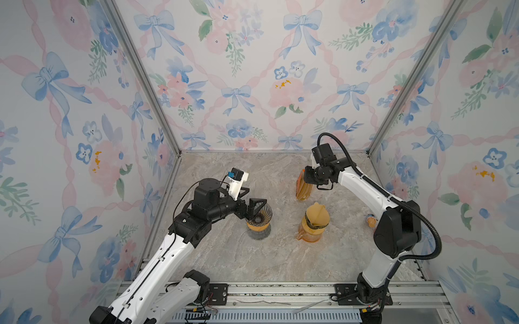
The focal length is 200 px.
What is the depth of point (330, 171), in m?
0.650
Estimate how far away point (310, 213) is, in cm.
81.5
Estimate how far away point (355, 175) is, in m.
0.597
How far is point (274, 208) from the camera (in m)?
1.000
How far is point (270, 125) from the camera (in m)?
1.150
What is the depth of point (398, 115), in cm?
104.7
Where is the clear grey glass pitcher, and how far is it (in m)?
(262, 235), 0.861 m
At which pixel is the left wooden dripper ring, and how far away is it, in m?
(260, 228), 0.815 m
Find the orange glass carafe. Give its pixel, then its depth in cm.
(308, 238), 89.4 cm
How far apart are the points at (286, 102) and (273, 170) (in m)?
0.373
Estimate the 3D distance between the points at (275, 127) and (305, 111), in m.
0.191
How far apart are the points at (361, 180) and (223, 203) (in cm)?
40.3
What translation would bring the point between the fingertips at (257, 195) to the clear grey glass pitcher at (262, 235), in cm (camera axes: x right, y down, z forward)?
1.6, 18.8, 16.5
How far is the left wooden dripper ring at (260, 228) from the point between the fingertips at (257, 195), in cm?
18.9
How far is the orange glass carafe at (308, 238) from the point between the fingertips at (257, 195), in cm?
36.4
